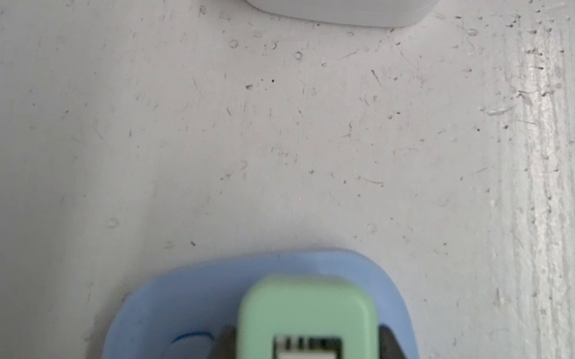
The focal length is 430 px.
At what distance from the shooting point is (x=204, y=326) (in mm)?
144

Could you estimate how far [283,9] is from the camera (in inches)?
6.94

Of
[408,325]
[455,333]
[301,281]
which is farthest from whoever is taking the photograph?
[455,333]

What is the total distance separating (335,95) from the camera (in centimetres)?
18.0

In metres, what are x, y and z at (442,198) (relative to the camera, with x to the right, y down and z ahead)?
(0.061, 0.006, 0.172)

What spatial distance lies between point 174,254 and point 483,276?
0.384ft

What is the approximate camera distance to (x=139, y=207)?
18.2 cm

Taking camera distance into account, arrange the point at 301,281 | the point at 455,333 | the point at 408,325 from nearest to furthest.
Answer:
the point at 301,281
the point at 408,325
the point at 455,333

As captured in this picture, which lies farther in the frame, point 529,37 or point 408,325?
point 529,37

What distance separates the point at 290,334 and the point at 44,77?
16.7 centimetres

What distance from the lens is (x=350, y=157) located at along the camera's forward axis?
176 mm

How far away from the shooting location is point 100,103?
188 millimetres

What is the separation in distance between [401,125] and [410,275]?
0.177 feet

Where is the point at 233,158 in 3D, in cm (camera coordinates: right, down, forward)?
(-2.2, -0.9, 18.1)

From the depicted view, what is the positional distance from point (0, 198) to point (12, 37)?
0.07 metres

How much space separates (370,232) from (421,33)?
8.2 cm

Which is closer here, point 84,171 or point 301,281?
point 301,281

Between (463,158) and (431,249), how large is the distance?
3.6cm

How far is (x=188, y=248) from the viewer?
0.18 m

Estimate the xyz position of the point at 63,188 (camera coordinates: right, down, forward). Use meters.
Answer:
(-0.091, 0.002, 0.186)

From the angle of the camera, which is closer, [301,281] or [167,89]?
[301,281]

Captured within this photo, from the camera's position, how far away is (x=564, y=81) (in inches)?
6.77

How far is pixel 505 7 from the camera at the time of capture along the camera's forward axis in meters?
0.18
